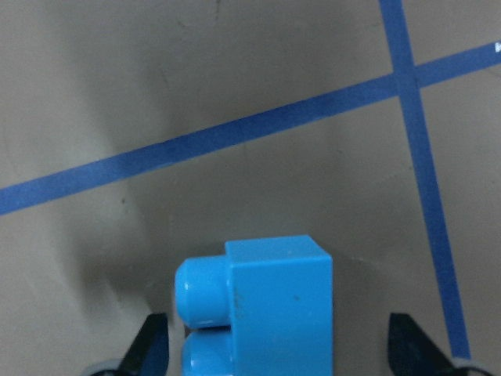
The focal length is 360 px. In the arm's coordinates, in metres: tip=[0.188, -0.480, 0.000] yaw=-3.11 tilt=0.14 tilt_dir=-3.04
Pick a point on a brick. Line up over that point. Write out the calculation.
Brick: pixel (266, 306)
Spot straight below the gripper: (280, 319)
Gap right in the picture ≈ -0.010 m
Gap up in the picture ≈ 0.018 m
Picture right, in the arm's axes = (cos(yaw), sin(yaw)) = (cos(-3.11), sin(-3.11)) = (-1.000, -0.032)
Picture up, in the arm's axes = (-sin(yaw), cos(yaw)) = (0.032, -1.000)
Move = gap right * picture right + gap up * picture up = -0.010 * (-1.000, -0.032) + 0.018 * (0.032, -1.000) = (0.011, -0.018) m
Target = tip + move = (0.188, -0.480) + (0.011, -0.018) = (0.199, -0.498) m
Length of the move = sqrt(0.011^2 + (-0.018)^2) = 0.021 m
Lined up before moving (within 0.02 m)? 0.021 >= 0.02, so no
